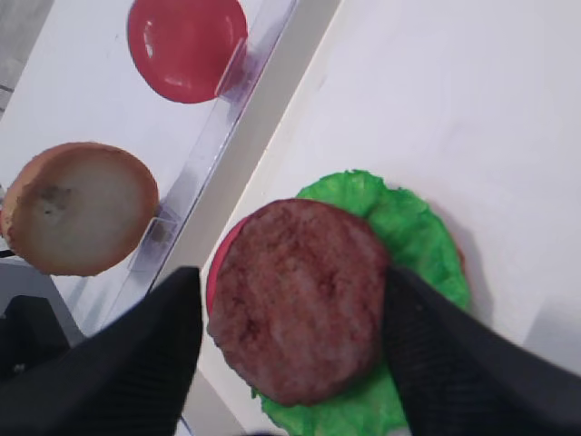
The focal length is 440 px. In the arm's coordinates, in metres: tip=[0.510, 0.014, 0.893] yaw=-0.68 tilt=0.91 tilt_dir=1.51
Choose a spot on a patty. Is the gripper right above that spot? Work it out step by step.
Patty: at (295, 324)
Where the gripper would land: (347, 304)
Offset right in the picture ≈ -0.019 m
Offset up in the picture ≈ -0.005 m
Picture right, in the arm's axes = (cos(yaw), sin(yaw)) = (cos(-0.68), sin(-0.68)) = (0.778, -0.629)
Picture up, in the arm's axes = (-sin(yaw), cos(yaw)) = (0.629, 0.778)
Move = offset right · picture right + offset up · picture up = -0.019 · (0.778, -0.629) + (-0.005) · (0.629, 0.778) = (-0.018, 0.008) m
New position = tip + move = (0.510, 0.014) + (-0.018, 0.008) = (0.492, 0.022) m
Length of the move = √((-0.018)² + 0.008²) = 0.01970 m
Lined up (within 0.02 m)? 0.01970 < 0.02, so yes
